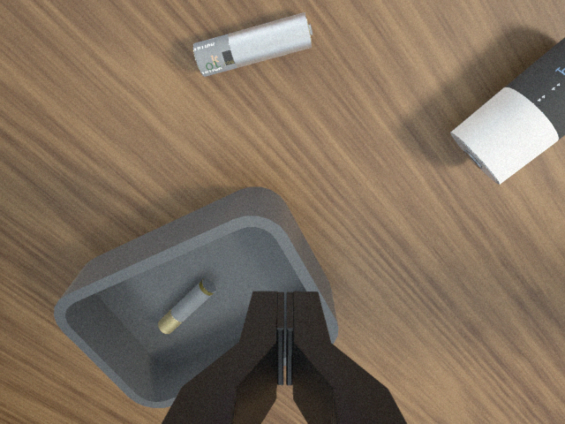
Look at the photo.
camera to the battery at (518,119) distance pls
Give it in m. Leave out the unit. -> 0.167
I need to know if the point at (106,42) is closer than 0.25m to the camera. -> Yes
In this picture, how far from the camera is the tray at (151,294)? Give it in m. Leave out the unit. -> 0.243
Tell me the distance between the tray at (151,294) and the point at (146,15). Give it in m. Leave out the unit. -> 0.154
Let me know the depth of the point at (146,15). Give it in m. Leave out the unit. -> 0.175
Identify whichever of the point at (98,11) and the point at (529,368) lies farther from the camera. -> point at (529,368)
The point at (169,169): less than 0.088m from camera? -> No
